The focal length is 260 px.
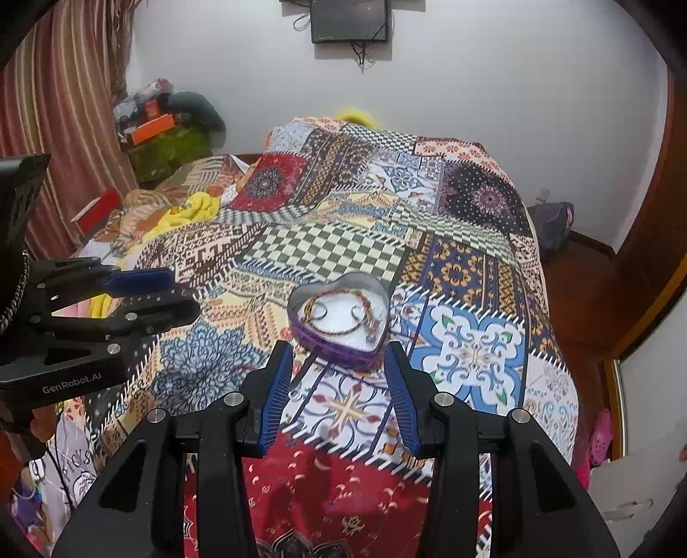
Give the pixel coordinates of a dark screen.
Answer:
[350, 19]

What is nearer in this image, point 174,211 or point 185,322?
point 185,322

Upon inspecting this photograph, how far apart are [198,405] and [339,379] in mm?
134

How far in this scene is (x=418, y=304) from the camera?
11.52 inches

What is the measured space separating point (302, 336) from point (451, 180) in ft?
2.015

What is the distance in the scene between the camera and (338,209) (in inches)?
20.45

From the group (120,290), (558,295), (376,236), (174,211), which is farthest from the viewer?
(558,295)

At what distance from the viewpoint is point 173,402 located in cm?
20.3

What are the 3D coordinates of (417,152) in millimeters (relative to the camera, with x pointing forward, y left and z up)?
(721, -257, 407)

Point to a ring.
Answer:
[315,309]

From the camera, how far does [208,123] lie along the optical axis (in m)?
1.370

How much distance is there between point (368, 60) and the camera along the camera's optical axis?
1.014m

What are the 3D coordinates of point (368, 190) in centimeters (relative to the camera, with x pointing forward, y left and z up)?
(57.2, -7.6, 21.1)

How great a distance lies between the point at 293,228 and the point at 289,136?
45.7cm

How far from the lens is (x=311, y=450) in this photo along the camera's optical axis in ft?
0.560

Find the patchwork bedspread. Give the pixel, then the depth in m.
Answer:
(472, 356), 0.237 m

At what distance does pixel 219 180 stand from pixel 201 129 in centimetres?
84.9

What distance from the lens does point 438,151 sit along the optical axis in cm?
69.0

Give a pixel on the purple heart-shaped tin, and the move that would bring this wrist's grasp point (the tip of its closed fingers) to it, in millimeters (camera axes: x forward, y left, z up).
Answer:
(338, 322), offset (119, -3, 0)

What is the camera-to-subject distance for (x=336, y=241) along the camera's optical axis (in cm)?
35.9

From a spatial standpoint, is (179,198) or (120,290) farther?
(179,198)
